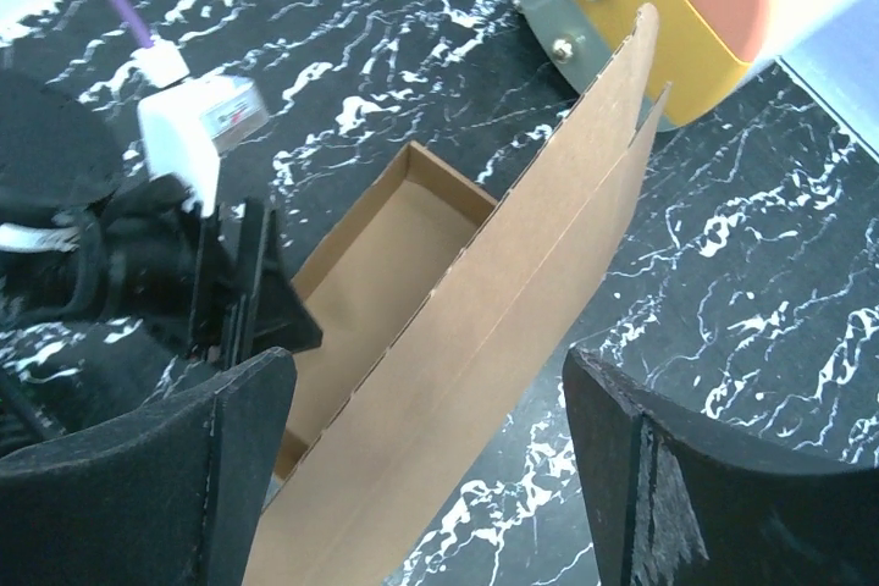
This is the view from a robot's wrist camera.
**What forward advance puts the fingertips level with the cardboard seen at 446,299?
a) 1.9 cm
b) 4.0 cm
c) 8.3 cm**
b

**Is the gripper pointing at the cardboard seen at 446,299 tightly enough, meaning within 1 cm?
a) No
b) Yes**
a

